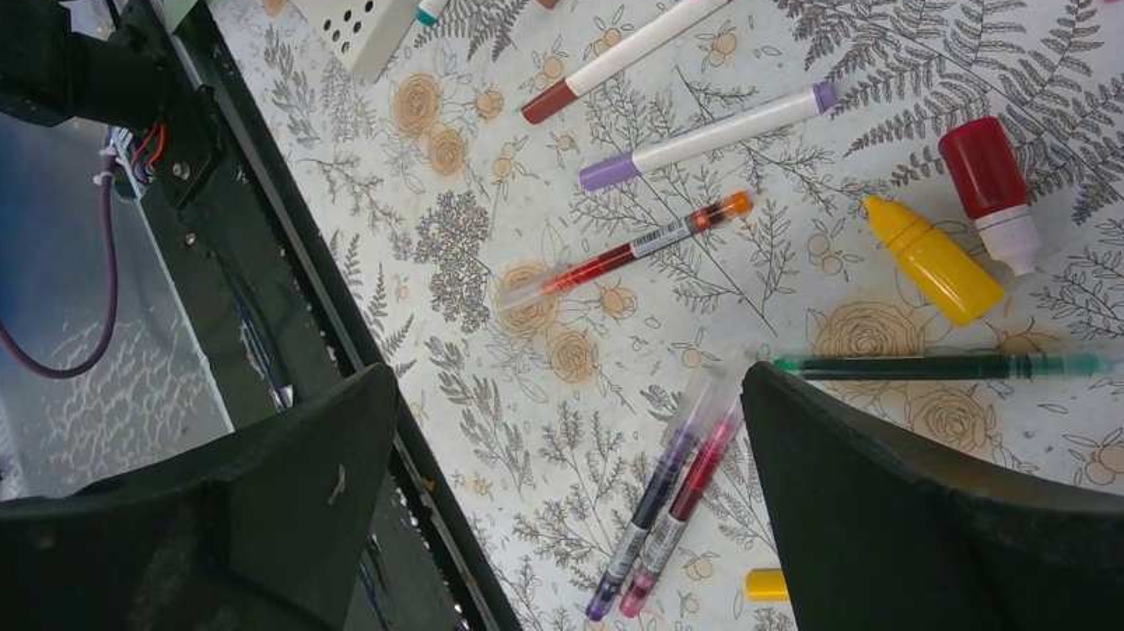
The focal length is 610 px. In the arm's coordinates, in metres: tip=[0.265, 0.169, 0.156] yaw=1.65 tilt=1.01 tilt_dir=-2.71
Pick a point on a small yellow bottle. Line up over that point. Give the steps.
Small yellow bottle: at (935, 263)
Where the gripper would land: (728, 353)
Error right in the picture ≈ 0.084 m
Error up in the picture ≈ 0.035 m
Picture right, in the arm's axes = (cos(yaw), sin(yaw)) = (cos(1.65), sin(1.65)) = (-0.079, 0.997)
Picture up, in the arm's axes = (-sin(yaw), cos(yaw)) = (-0.997, -0.079)
Move = error right × picture right + error up × picture up = 0.084 × (-0.079, 0.997) + 0.035 × (-0.997, -0.079) = (-0.042, 0.081) m
Target = tip + move = (0.265, 0.169) + (-0.042, 0.081) = (0.223, 0.250) m
Distance to move = √((-0.042)² + 0.081²) = 0.091 m
Already lined up (within 0.02 m)? 0.091 ≥ 0.02, so no
